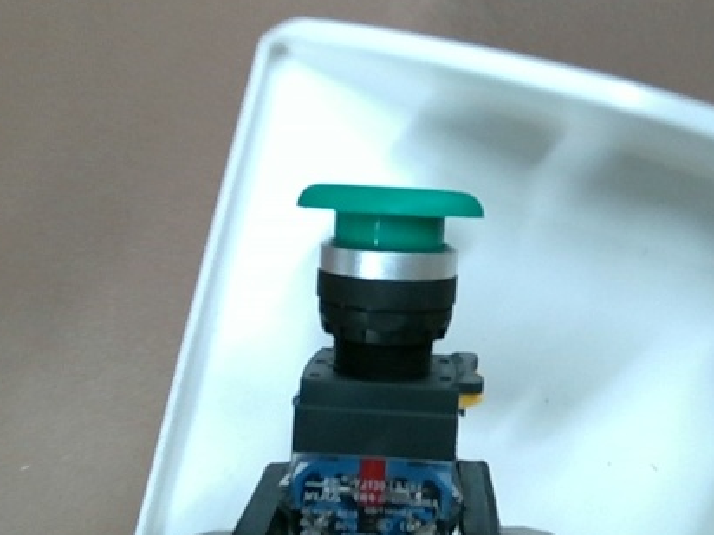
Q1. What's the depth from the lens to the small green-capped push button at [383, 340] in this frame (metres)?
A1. 0.132 metres.

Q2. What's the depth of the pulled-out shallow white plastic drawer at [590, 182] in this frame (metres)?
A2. 0.215 metres.

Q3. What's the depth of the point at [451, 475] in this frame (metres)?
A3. 0.130 metres.

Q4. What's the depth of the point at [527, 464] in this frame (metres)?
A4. 0.241 metres.

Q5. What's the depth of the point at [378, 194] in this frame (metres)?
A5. 0.128 metres.

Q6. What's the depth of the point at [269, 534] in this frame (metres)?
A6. 0.133 metres.

